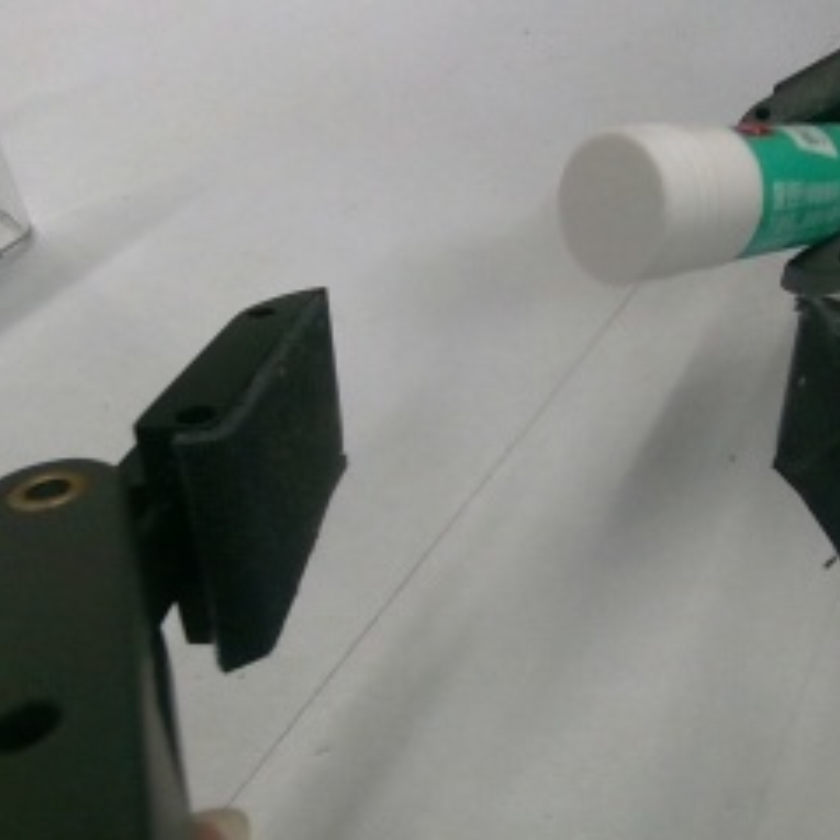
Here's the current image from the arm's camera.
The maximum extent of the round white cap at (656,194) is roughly 0.03 meters.
